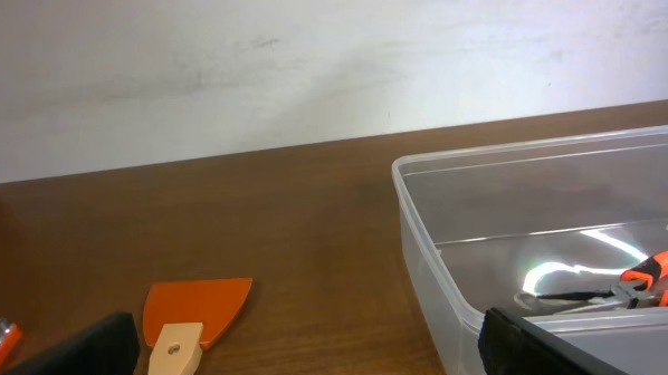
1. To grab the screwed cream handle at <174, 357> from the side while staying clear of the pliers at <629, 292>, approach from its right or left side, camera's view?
Left.
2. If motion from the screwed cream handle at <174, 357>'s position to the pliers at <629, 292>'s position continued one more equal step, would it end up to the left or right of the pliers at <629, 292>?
Right.
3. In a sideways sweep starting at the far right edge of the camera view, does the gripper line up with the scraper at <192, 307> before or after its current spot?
After.
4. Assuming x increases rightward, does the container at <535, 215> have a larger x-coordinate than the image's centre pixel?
Yes.
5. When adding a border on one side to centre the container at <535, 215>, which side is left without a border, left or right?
Left.
